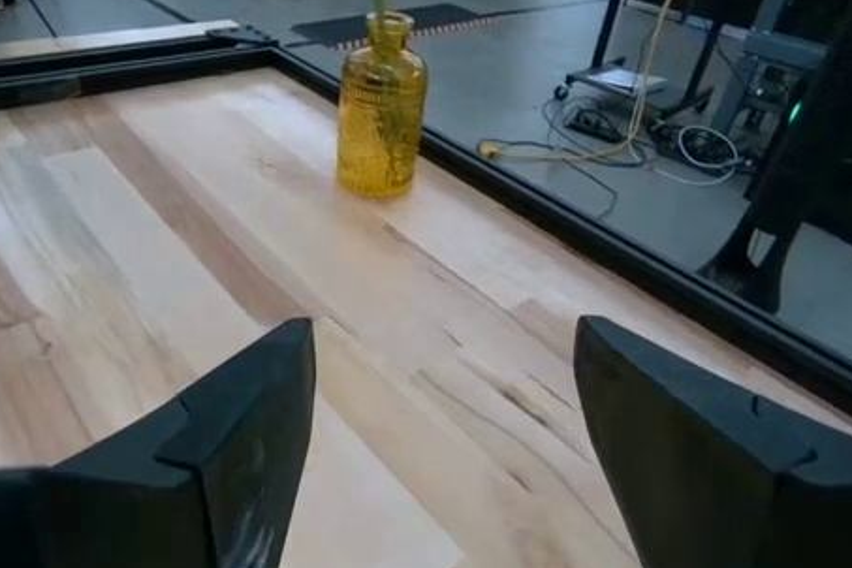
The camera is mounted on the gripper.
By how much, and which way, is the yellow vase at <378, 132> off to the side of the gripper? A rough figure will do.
My estimate is 2 centimeters to the left.
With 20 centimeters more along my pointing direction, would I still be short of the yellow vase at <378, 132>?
yes
